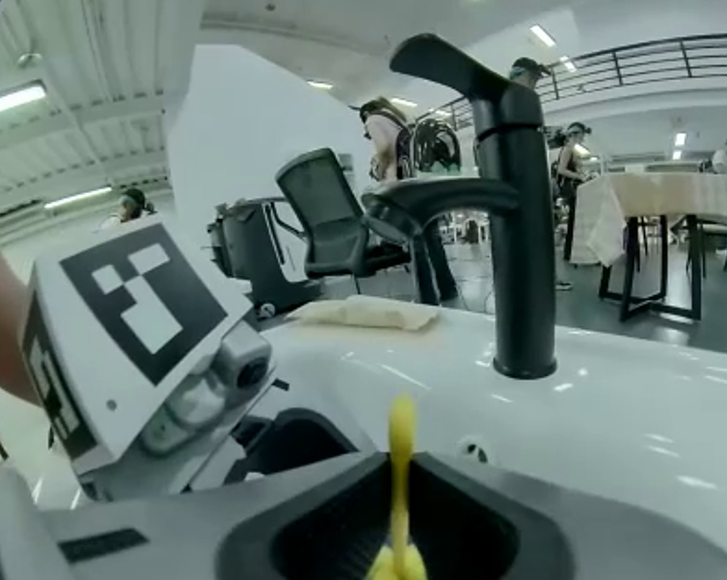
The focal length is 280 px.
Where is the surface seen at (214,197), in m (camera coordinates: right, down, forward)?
(-1.651, -1.030, 2.935)

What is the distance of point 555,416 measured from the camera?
0.123 metres

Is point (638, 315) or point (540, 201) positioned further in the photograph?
point (638, 315)

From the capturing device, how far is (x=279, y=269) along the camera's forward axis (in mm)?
2565

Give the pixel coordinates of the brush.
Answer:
[399,490]

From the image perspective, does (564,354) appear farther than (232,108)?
No

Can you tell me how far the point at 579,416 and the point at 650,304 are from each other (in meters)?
1.811

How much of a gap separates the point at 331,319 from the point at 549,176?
0.284 m

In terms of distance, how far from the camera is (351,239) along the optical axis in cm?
135.6

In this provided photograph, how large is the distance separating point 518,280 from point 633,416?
0.102 meters

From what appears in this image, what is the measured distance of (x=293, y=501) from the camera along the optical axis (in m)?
0.066

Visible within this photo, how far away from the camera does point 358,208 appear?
1303 millimetres

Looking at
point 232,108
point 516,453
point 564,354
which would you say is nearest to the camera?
point 516,453

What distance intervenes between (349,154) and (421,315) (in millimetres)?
4580

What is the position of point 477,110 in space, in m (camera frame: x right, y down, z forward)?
(0.064, -0.108, 0.144)

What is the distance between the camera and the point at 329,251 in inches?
58.61

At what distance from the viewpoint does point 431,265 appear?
1.716 metres

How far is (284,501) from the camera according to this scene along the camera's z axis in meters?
0.066
